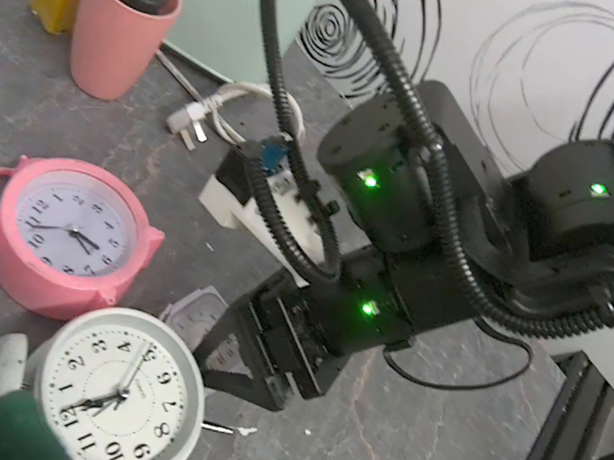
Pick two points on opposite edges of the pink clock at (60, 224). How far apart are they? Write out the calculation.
True span ≈ 10.7 cm
Opposite edges: (4, 287), (107, 172)
Span in the image = sqrt((107 - 4)^2 + (287 - 172)^2) = 154 px
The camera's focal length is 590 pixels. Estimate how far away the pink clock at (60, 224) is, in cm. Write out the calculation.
Depth = focal length * true span / span in the image = 590 * 10.7 / 154 = 41.0 cm
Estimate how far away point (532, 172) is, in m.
0.28
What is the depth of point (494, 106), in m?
0.72
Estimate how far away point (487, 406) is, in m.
0.58
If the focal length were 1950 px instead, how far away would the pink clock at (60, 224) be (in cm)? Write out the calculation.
Depth = focal length * true span / span in the image = 1950 * 10.7 / 154 = 135.5 cm
